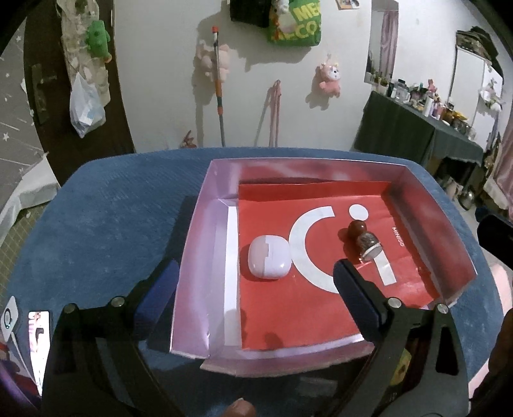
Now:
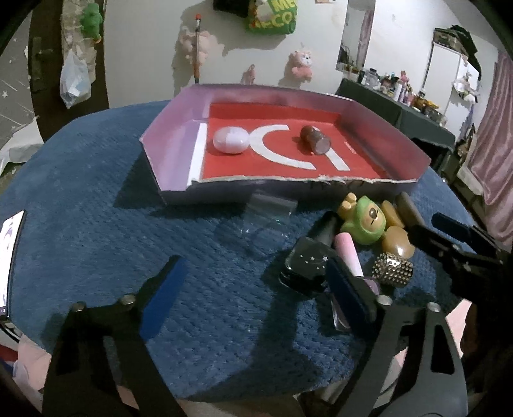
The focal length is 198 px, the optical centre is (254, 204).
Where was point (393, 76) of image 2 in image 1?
[421, 87]
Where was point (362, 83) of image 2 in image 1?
[392, 97]
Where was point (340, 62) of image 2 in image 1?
[367, 71]
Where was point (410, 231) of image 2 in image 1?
moved
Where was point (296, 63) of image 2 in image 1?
[323, 78]
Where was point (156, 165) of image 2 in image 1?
[191, 345]
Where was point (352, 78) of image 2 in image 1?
[381, 91]
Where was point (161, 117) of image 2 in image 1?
[181, 279]
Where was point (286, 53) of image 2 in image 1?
[312, 65]
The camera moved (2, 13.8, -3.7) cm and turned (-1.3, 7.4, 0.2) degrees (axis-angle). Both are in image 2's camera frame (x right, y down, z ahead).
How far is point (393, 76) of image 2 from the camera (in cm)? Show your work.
In image 1: (421, 87)
Lens distortion: too large to triangulate
Depth by eye ≈ 119.0 cm
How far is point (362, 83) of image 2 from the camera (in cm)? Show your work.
In image 1: (392, 97)
Lens distortion: too large to triangulate
Depth by eye ≈ 120.7 cm
